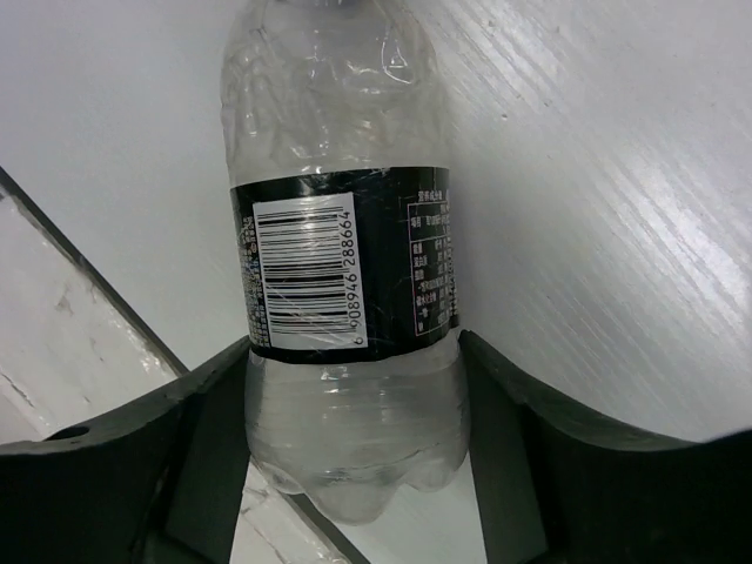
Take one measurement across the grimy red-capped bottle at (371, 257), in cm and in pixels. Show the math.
Physical size: about 5.4 cm
Opposite edges: (242, 266), (451, 252)
Size in the image = sqrt((451 - 242)^2 + (266 - 252)^2) = 209 px
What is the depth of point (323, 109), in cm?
10.9
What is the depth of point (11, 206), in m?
0.189
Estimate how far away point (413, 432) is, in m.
0.114
